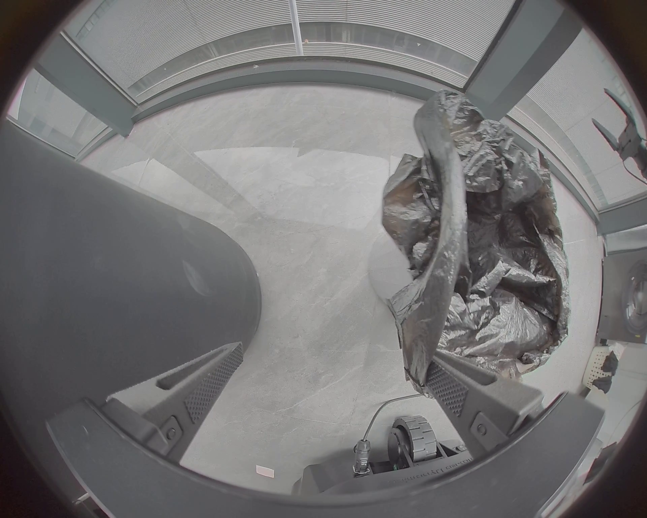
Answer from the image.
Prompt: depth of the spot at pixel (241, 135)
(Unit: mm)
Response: Maybe 384 mm.

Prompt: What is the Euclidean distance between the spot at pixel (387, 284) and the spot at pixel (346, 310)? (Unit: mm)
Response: approx 96 mm

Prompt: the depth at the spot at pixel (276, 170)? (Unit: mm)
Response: 370 mm.

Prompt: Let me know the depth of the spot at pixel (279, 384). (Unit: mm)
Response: Maybe 332 mm.

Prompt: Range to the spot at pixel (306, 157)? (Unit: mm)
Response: Maybe 371 mm.

